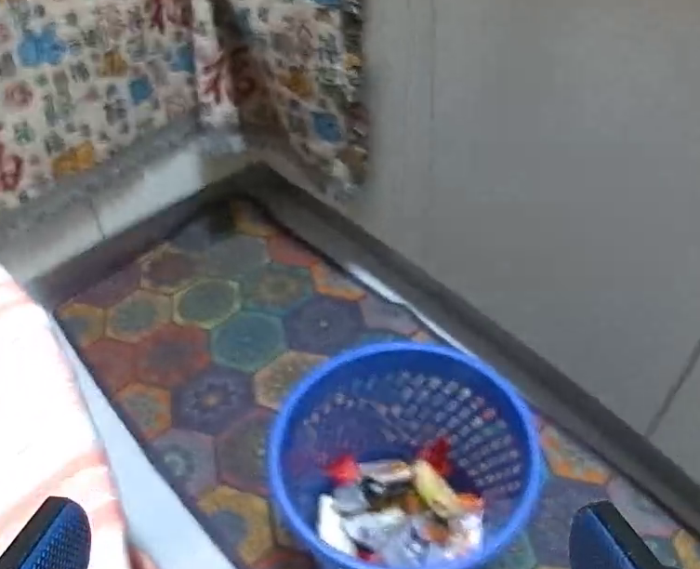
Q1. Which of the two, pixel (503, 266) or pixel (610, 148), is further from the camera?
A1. Pixel (503, 266)

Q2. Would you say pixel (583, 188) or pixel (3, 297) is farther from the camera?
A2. Pixel (583, 188)

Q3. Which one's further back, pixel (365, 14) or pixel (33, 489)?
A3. Pixel (365, 14)

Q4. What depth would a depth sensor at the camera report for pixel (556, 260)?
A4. Around 0.643 m

